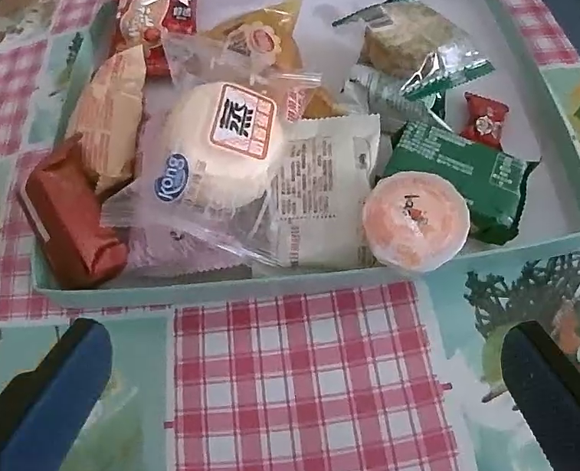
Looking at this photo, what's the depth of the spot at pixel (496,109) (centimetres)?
Roughly 25.7 centimeters from the viewpoint.
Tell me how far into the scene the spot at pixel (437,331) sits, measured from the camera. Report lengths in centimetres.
I'd estimate 21.8 centimeters.
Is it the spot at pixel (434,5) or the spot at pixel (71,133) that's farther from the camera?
That's the spot at pixel (434,5).
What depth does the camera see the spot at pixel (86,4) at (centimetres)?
36.1 centimeters from the camera.
